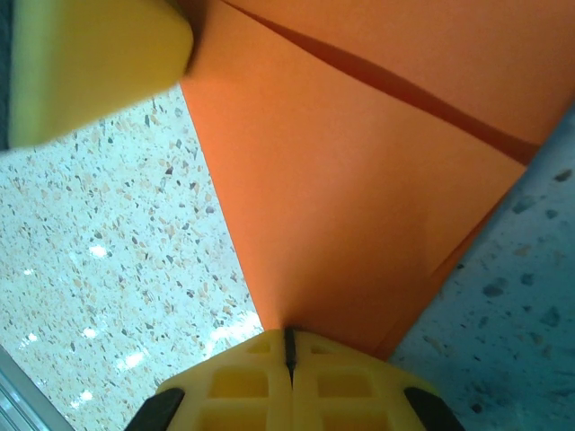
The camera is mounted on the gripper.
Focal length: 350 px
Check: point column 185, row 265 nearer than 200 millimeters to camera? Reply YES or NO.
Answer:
YES
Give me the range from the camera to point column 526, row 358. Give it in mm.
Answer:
65 millimeters
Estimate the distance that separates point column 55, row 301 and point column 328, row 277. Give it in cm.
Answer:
14.2 centimeters
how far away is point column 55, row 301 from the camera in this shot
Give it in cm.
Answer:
15.9 centimeters
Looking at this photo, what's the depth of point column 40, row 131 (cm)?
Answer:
5.8 centimeters
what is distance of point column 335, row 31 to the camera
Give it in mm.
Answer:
66 millimeters
